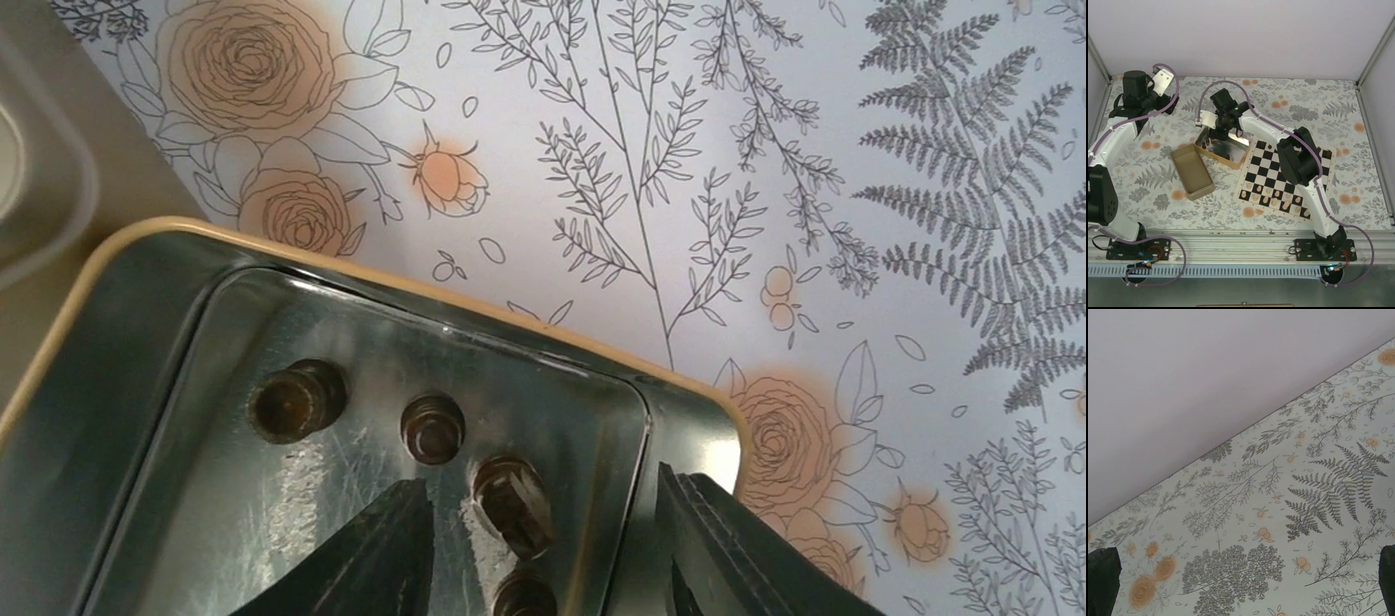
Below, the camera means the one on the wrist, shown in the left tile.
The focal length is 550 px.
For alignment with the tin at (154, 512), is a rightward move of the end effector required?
No.

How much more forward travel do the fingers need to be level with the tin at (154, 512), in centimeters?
1.7 centimeters.

